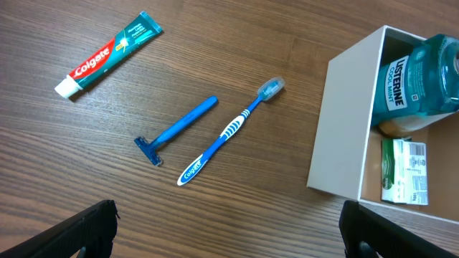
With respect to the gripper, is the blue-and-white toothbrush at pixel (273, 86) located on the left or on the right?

Right

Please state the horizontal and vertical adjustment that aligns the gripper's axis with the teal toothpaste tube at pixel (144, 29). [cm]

Left by 10.8 cm, then up by 5.8 cm

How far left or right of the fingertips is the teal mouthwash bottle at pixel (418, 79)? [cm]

Right by 17.1 cm

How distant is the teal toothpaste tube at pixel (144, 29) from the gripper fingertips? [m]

Roughly 0.276 m

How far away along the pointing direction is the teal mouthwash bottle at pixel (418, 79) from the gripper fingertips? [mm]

Roughly 136 mm

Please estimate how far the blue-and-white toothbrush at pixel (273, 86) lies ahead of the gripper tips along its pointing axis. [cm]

Roughly 22.5 cm

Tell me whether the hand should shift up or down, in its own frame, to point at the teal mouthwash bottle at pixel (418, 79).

Up

